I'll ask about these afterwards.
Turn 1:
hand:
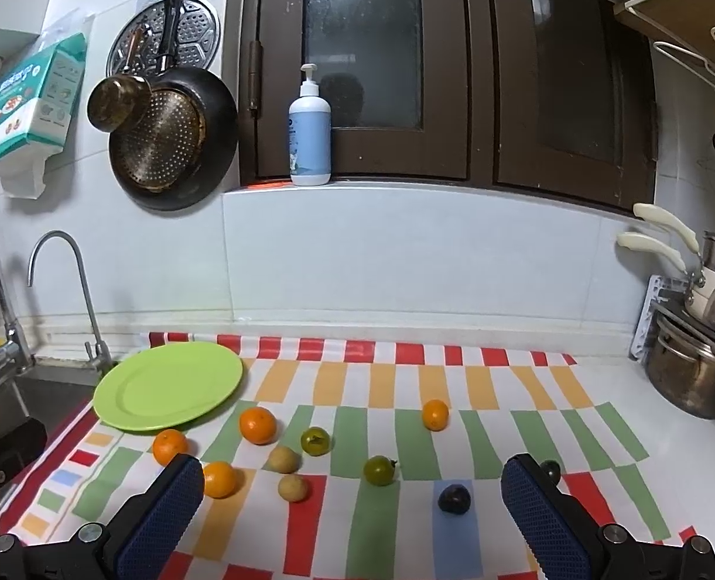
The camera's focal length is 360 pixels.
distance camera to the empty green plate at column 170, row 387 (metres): 0.432
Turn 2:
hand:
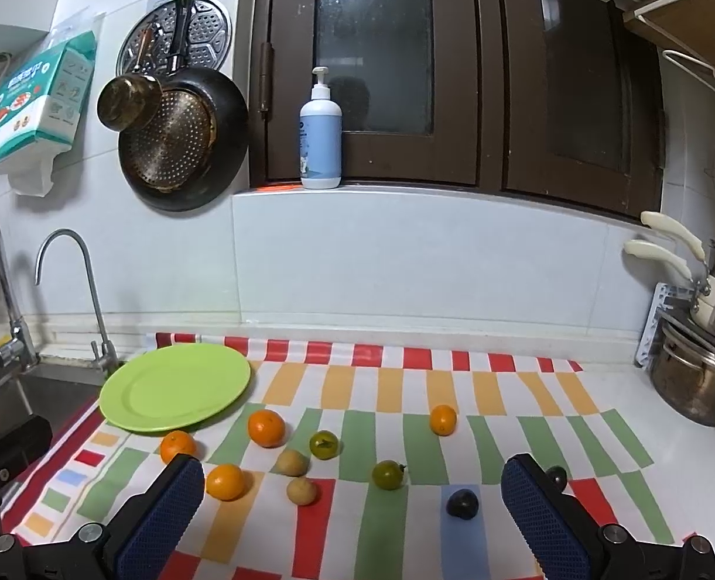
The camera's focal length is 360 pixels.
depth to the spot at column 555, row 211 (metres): 0.485
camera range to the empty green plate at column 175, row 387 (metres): 0.436
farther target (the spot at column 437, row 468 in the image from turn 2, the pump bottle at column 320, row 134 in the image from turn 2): pump bottle at column 320, row 134 in the image from turn 2
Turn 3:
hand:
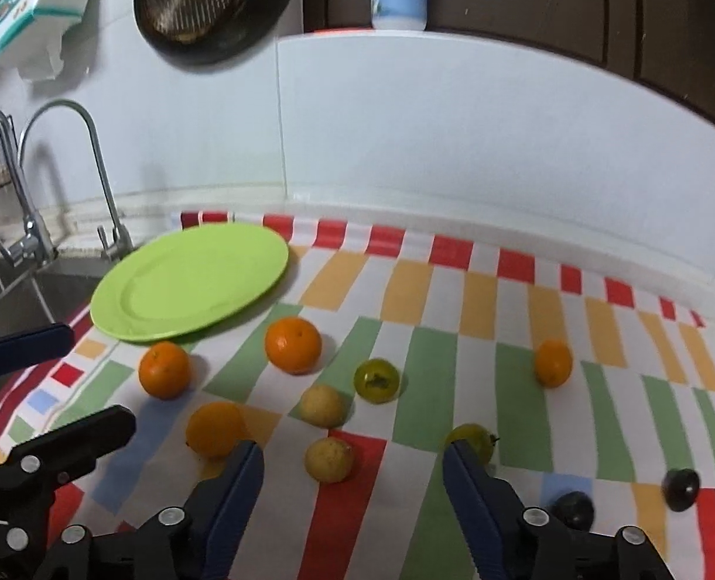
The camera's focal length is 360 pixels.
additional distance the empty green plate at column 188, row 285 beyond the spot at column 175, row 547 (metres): 0.289
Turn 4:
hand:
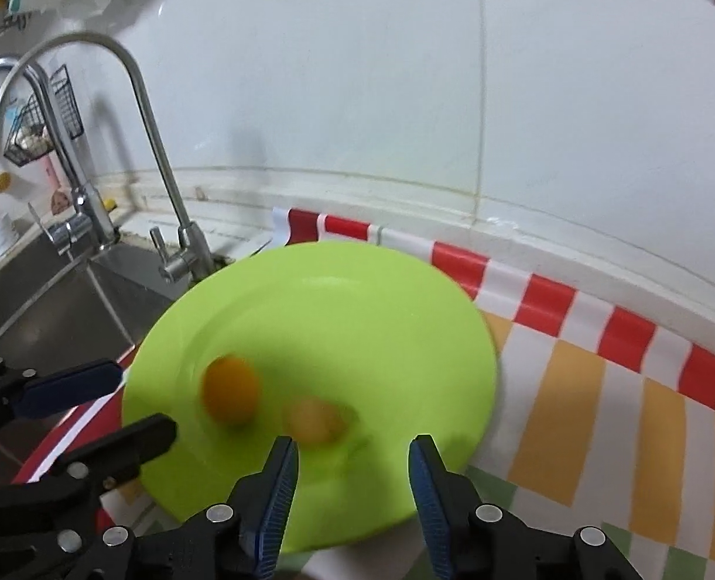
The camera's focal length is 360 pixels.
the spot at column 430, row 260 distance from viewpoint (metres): 0.261
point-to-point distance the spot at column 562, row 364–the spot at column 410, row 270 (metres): 0.118
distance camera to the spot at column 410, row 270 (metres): 0.245
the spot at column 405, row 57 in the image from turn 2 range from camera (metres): 0.497
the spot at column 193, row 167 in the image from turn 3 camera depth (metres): 0.440
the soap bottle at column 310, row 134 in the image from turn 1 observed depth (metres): 0.472
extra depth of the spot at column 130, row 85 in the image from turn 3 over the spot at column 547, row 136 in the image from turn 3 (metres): 0.064
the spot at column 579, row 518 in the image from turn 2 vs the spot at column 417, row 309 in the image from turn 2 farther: spot at column 417, row 309 in the image from turn 2
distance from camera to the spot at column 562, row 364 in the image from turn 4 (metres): 0.194
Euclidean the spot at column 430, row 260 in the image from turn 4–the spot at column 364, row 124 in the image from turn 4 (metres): 0.115
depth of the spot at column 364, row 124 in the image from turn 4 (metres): 0.252
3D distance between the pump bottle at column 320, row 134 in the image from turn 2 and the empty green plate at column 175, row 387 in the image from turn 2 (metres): 0.403
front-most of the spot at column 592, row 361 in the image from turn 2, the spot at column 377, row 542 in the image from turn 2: spot at column 377, row 542 in the image from turn 2
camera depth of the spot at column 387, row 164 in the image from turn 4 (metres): 0.265
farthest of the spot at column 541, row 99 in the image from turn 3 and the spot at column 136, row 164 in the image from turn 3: spot at column 136, row 164 in the image from turn 3
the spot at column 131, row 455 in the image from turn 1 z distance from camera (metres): 0.305
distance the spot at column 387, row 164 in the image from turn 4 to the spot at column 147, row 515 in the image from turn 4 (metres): 0.281
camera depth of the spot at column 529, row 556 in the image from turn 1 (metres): 0.205
